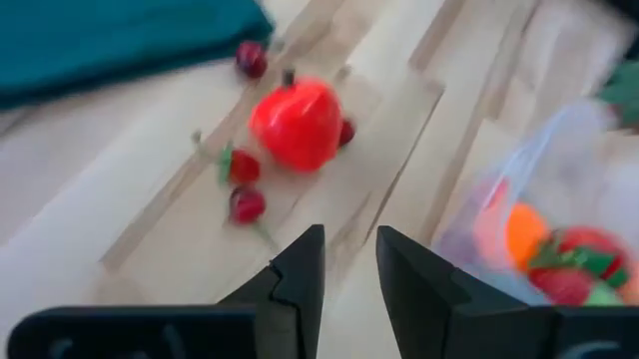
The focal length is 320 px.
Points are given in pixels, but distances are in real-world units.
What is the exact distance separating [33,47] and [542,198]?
396 mm

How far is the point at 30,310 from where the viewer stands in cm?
16.7

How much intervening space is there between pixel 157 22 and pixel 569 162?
37.4cm

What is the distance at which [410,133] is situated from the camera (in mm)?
268

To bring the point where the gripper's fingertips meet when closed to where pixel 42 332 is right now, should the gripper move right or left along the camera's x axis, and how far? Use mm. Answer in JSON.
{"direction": "left", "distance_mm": 41}

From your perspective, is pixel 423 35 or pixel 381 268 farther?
pixel 423 35

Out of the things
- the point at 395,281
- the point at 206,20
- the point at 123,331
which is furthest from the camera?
the point at 206,20

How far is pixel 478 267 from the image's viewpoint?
0.230 meters

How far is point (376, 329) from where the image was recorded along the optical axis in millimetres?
209

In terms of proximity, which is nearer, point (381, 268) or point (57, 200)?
point (381, 268)

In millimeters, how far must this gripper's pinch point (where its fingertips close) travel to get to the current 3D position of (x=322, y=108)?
109

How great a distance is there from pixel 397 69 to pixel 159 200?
0.221 meters

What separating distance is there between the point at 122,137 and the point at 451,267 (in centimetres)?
21.4

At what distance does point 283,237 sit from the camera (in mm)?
213

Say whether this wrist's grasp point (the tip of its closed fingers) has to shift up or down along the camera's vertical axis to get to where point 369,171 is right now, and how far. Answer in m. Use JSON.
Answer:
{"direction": "up", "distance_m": 0.028}

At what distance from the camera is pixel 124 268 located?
0.184m

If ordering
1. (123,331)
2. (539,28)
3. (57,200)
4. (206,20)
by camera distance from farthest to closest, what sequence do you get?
(539,28), (206,20), (57,200), (123,331)

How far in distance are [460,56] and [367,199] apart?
187 mm

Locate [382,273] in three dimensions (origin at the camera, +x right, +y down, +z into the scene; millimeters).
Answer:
(18, 27, 97)

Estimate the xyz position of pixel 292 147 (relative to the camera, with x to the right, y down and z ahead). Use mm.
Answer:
(-18, -21, 194)

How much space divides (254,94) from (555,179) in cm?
27.7

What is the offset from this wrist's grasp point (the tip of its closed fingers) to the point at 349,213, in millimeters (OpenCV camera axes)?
(10, 3, 121)

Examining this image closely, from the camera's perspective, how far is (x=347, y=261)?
21.9cm

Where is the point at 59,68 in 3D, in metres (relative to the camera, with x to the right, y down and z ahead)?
(-0.163, -0.071, 0.199)

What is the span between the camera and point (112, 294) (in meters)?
0.179

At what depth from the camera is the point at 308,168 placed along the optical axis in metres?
0.207
